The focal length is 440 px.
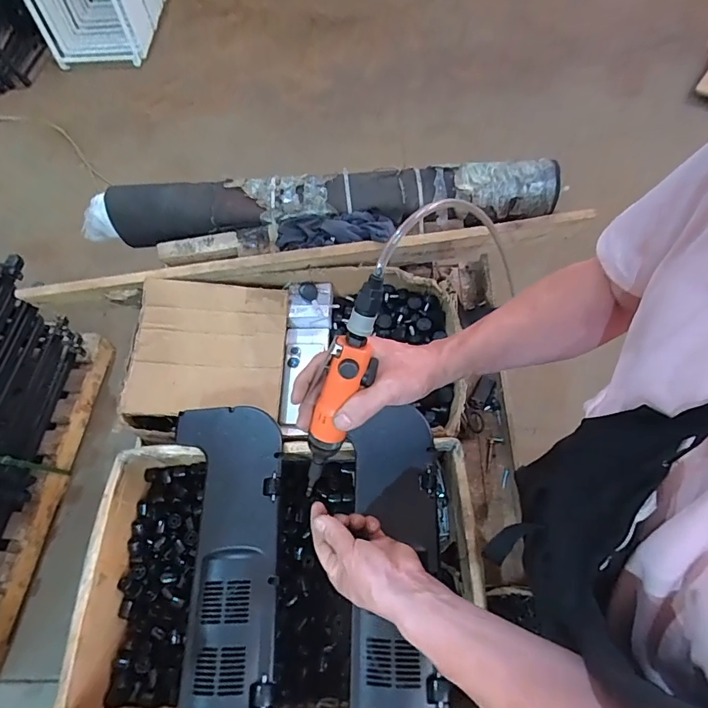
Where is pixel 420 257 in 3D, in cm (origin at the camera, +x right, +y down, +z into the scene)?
(13.3, -19.5, 88.7)

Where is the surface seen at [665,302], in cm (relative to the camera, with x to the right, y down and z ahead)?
(22.1, -3.7, 31.3)

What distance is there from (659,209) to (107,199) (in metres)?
0.969

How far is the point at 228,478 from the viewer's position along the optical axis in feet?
2.077

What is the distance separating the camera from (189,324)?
2.658ft

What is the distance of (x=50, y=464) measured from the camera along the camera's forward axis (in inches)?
58.87

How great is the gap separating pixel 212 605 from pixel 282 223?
2.181ft

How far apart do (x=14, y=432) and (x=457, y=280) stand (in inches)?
57.01

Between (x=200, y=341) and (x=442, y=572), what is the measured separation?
55.7cm

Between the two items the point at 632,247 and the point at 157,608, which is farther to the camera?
the point at 157,608

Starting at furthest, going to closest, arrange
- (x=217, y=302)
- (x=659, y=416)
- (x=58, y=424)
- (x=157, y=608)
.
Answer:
1. (x=58, y=424)
2. (x=217, y=302)
3. (x=157, y=608)
4. (x=659, y=416)

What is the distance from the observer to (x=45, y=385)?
1.526 m

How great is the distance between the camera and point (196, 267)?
813 mm

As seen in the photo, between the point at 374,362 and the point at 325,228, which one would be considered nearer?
the point at 374,362

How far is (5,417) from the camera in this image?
54.91 inches

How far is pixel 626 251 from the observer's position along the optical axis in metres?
0.380

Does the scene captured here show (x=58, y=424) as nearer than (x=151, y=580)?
No

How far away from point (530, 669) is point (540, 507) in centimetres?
18.1

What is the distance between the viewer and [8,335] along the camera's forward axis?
143.2 centimetres

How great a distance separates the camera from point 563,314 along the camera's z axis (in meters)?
0.473

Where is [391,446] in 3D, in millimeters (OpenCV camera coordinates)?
(56, 138, 660)

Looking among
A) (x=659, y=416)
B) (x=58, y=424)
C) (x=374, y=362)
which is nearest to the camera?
(x=659, y=416)

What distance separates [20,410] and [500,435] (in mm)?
1485
